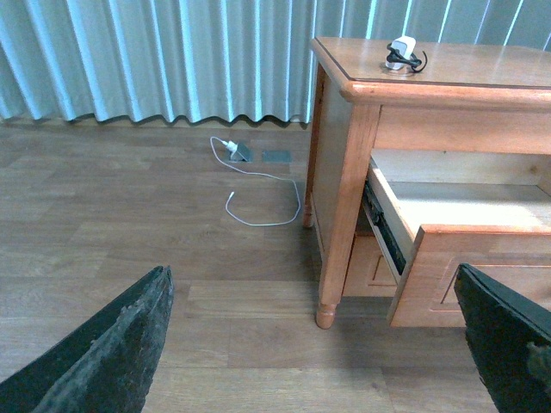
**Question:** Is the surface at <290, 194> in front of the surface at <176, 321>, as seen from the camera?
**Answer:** nope

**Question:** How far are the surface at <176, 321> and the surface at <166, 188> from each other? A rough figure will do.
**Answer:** 56cm

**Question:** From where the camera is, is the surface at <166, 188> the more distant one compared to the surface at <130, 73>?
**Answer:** nope

